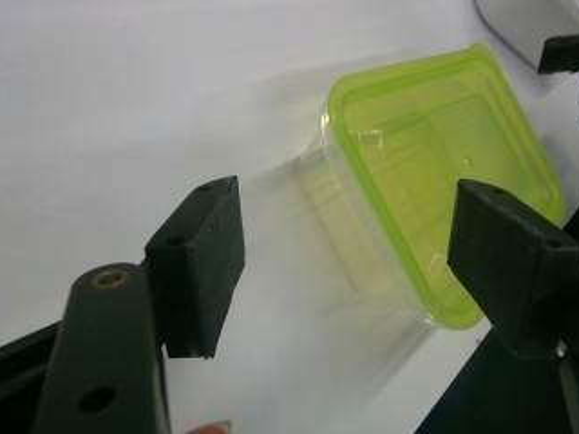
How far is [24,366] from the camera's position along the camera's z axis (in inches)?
2.63

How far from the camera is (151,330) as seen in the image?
0.200 ft

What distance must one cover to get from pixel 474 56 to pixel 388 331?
15.9 centimetres

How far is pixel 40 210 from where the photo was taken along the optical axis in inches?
5.26

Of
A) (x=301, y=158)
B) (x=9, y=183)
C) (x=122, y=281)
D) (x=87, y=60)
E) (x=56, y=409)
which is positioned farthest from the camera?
(x=301, y=158)

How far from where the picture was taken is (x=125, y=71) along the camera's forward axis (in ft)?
0.54

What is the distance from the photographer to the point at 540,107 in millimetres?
356

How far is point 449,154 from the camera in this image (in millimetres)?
209

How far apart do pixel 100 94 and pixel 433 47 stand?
239mm

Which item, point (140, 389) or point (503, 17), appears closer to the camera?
point (140, 389)

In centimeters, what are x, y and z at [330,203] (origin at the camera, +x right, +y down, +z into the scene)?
(2.1, -0.7, 19.5)

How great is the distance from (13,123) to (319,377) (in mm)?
145

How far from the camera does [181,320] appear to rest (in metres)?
0.08

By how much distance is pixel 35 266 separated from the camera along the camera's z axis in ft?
0.42

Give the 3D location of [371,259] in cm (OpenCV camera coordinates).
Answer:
(4.2, 2.2, 19.7)

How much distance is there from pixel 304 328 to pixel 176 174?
0.271 ft

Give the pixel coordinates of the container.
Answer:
(446, 152)
